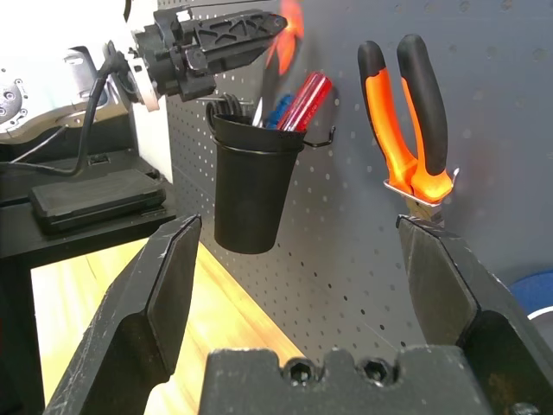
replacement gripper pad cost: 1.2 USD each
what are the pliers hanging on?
the grey pegboard

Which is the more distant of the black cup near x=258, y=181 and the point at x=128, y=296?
the black cup near x=258, y=181

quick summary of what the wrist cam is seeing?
The gripper's dark jaws are open in front of a grey pegboard holding tools, with another robot arm at the upper left and a wooden surface below.

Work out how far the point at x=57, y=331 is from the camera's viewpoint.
It's about 46.8 centimetres away.

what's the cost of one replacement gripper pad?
1.2 USD

